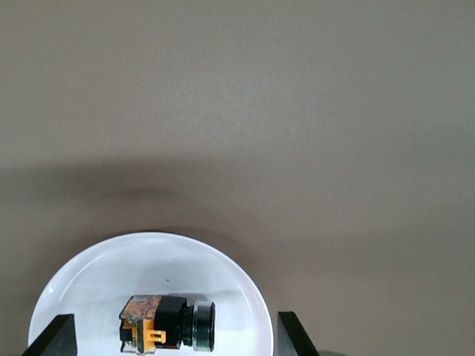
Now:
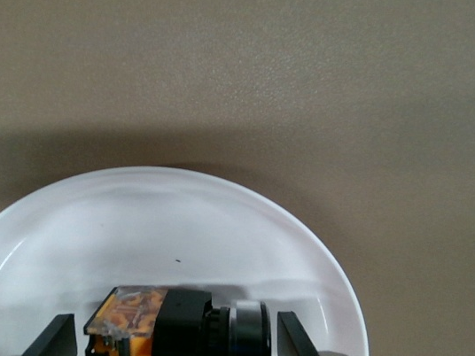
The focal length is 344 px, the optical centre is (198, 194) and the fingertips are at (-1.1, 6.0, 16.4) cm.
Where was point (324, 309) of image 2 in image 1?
[250, 305]
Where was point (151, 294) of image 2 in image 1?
[152, 299]
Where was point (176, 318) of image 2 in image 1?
[166, 311]
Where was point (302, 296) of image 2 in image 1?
[238, 298]
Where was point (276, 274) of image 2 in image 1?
[223, 288]
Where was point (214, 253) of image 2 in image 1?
[187, 276]
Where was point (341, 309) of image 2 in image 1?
[258, 305]
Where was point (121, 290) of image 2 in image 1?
[136, 297]
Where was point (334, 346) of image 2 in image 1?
[256, 326]
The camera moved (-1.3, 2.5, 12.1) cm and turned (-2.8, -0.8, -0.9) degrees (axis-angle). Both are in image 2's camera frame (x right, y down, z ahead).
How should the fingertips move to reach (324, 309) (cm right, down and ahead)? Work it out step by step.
Match in image 1: (250, 305)
Lens distortion: small
With the camera's turn undone = (250, 305) rotated by (2.8, 0.8, 0.9) degrees = (253, 288)
Parallax in x = 253 - 324 = -71 px
Pixels from centre = 253 - 198 = 55 px
Depth = (focal length * move right - pixels from centre * move ahead) / parallax = (344 * (-1.3) - 55 * 12.1) / (-71) = (-447.2 - 665.5) / (-71) = -1112.7 / (-71) = 15.7 cm
Right of the camera = (x - centre x) * depth / focal length = (324 - 198) * 15.7 / 344 = 5.8 cm
Down from the camera = (y - centre y) * depth / focal length = (309 - 194) * 15.7 / 344 = 5.2 cm
From the fingertips = (right, down, depth) - fingertips = (5.8, 5.2, 15.7) - (-1.1, 6.0, 16.4) = (6.9, -0.8, -0.7) cm
If I closed now, would that point be between the fingertips? no
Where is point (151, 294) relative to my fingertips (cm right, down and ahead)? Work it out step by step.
Match in image 1: (152, 299)
Lens distortion: small, but the parallax is too slight for a reliable depth
Depth: about 14.4 cm
Right of the camera = (x - centre x) * depth / focal length = (151 - 198) * 14.4 / 344 = -2.0 cm
Down from the camera = (y - centre y) * depth / focal length = (294 - 194) * 14.4 / 344 = 4.2 cm
From the fingertips = (right, down, depth) - fingertips = (-2.0, 4.2, 14.4) - (-1.1, 6.0, 16.4) = (-0.9, -1.8, -2.0) cm
If I closed now, would that point be between the fingertips? no
